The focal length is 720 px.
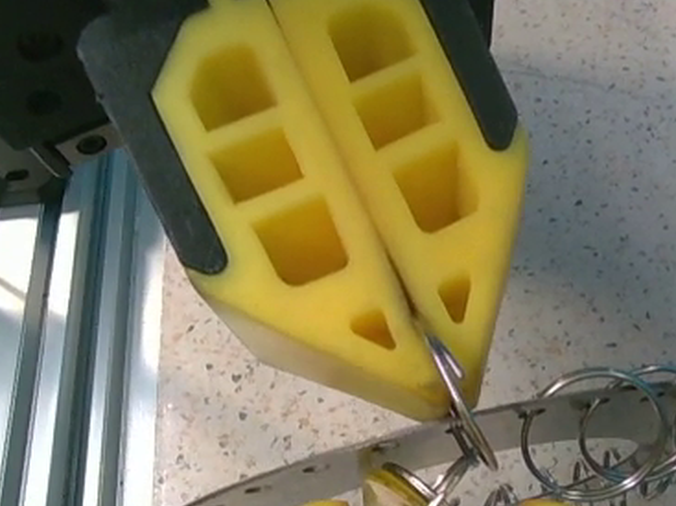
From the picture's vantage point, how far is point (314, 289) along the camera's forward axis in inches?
3.82

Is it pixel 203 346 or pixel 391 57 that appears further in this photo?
pixel 203 346

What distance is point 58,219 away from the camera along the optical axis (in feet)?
1.155

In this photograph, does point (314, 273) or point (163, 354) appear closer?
point (314, 273)

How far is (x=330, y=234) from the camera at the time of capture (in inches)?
4.05

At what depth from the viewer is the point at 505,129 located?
101 millimetres

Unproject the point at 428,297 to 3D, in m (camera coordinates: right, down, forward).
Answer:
(0.012, 0.006, 0.097)

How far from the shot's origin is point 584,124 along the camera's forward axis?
1.155 feet

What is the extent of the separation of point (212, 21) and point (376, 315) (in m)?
0.046

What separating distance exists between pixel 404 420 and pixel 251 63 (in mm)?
203

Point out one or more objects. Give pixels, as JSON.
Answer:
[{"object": "keyring", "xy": [579, 414]}]

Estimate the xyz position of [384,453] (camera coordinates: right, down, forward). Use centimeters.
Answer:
(0.8, 3.4, 12.1)

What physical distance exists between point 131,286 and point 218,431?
0.274ft

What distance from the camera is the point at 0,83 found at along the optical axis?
4.89 inches

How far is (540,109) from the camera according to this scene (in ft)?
1.181

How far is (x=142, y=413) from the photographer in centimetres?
29.5

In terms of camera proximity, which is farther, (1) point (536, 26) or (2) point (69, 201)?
(1) point (536, 26)
